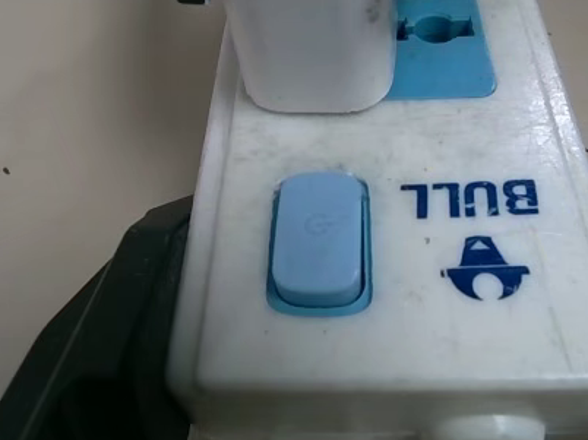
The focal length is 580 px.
Q: Find the true width of the switch.
A: Just about 1.1 centimeters.
Q: What's the biggest dimension of the switch?
A: Around 1.8 centimeters, longest side.
